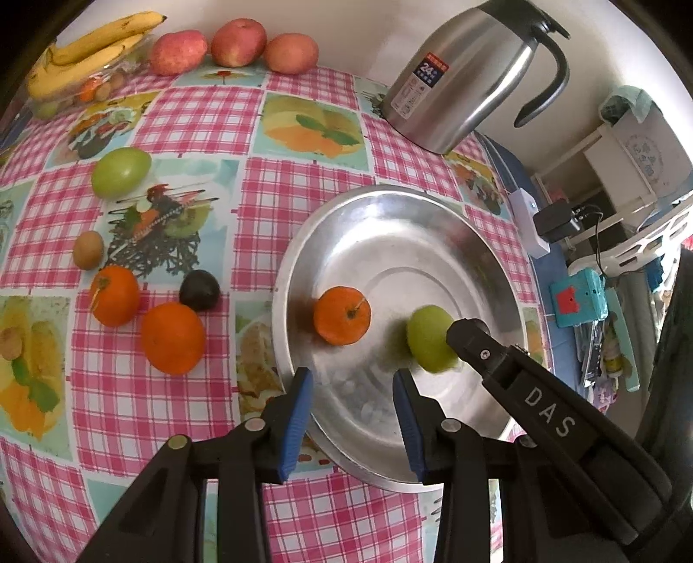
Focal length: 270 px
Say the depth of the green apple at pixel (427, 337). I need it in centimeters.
18.0 cm
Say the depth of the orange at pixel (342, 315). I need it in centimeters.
15.8 cm
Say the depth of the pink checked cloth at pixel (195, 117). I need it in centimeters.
17.9 cm
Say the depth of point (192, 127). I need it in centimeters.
17.6 cm
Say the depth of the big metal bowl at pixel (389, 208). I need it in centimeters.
20.9 cm
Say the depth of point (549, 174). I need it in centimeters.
48.6 cm
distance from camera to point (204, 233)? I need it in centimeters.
16.4 cm
